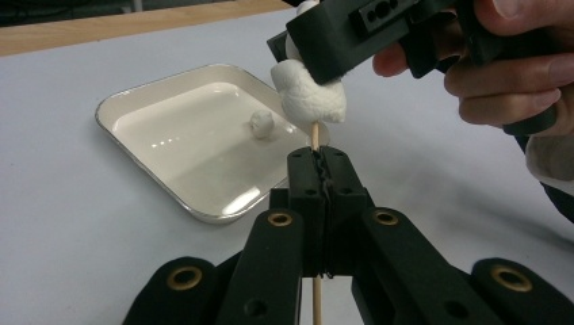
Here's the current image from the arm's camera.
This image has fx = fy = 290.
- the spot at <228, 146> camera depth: 25.0 cm
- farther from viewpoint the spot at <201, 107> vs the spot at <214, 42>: the spot at <214, 42>
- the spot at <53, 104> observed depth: 24.0 cm
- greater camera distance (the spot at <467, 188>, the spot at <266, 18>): the spot at <266, 18>
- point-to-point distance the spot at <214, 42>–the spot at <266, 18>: 13.4 cm
